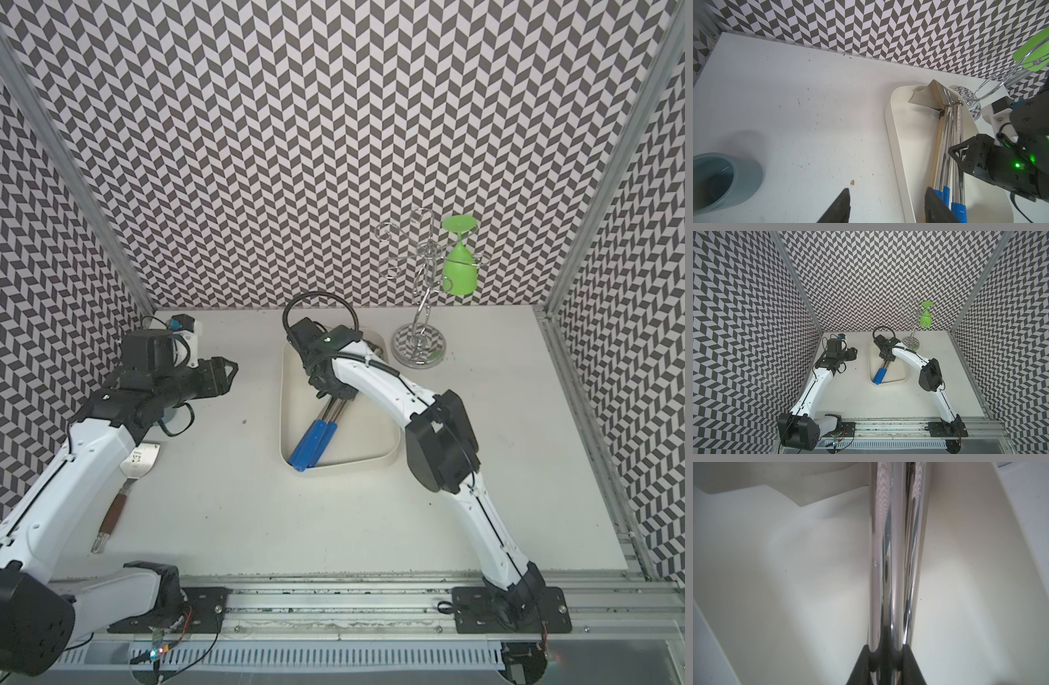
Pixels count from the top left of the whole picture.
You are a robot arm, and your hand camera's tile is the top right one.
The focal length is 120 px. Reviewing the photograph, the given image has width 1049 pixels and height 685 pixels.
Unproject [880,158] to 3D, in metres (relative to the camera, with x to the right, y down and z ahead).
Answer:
(0.006, 0.103, 0.332)

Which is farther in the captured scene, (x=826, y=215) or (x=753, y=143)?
(x=753, y=143)

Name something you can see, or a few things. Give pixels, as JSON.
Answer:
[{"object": "grey-blue cup", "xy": [721, 179]}]

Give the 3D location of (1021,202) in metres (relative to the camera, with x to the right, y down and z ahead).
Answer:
(0.470, 0.261, 0.405)

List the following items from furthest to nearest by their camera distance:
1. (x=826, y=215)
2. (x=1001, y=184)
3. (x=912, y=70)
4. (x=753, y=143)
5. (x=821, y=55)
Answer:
(x=912, y=70), (x=821, y=55), (x=753, y=143), (x=1001, y=184), (x=826, y=215)

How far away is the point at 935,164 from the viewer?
34.2 centimetres

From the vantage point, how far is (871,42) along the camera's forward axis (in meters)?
0.448

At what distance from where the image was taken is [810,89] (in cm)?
35.5

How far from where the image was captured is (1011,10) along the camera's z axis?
399 mm

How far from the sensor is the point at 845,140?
1.070 ft

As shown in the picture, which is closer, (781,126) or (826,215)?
(826,215)

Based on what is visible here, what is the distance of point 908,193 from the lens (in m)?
0.250

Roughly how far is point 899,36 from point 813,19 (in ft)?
0.916

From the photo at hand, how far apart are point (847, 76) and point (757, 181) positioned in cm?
32.2

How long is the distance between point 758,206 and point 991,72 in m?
0.977

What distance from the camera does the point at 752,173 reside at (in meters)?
0.218

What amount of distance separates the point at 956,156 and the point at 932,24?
40.3 cm

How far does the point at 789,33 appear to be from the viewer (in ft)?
1.297
